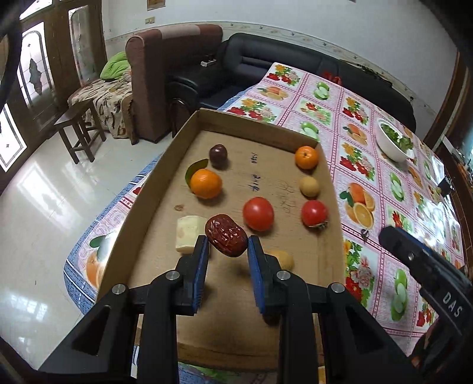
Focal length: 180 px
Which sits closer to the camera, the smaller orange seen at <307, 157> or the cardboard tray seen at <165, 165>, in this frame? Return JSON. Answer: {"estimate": "cardboard tray"}
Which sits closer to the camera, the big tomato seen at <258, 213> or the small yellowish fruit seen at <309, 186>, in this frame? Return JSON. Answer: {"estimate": "big tomato"}
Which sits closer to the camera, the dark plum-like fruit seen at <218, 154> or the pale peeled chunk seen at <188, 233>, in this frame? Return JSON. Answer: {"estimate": "pale peeled chunk"}
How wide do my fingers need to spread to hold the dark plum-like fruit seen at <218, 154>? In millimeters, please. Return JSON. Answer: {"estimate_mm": 24}
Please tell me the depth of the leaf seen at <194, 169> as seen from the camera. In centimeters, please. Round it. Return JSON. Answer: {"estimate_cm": 20}
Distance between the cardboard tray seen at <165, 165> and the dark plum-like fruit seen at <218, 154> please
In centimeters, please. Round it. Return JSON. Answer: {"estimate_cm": 7}
